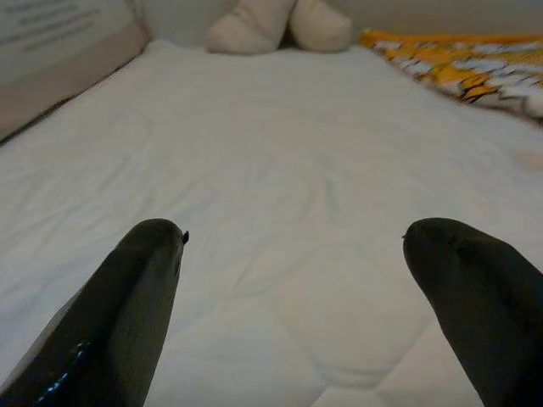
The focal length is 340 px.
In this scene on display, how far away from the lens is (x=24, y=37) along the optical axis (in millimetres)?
612

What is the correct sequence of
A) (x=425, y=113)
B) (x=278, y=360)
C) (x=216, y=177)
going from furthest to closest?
(x=425, y=113), (x=216, y=177), (x=278, y=360)

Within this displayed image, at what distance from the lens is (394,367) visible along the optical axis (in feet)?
0.85

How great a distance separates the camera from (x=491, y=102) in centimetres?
65.4

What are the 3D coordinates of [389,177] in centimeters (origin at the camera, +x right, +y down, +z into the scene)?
(15.4, -3.2, 45.1)

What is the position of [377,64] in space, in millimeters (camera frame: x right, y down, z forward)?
(281, -367, 913)

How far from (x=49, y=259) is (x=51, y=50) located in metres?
0.54

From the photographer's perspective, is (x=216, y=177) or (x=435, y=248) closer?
(x=435, y=248)

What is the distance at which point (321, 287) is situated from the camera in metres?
0.30

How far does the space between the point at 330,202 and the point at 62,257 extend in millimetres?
283

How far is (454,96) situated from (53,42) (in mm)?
815

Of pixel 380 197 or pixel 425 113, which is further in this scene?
pixel 425 113

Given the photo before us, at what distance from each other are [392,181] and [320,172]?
0.305 feet

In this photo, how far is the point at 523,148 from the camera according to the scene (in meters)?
0.52

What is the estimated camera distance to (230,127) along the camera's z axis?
584mm

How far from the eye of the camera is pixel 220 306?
0.29 meters

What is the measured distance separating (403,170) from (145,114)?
1.515 ft

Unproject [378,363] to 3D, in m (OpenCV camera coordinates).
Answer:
(0.081, 0.122, 0.260)

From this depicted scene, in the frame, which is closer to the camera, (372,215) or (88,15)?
(372,215)

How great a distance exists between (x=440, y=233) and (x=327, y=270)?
233 millimetres

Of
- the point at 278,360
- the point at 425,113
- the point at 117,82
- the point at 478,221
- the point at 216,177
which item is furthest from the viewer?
the point at 117,82

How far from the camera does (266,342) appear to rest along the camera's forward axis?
0.27 metres

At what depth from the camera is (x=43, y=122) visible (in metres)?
0.60
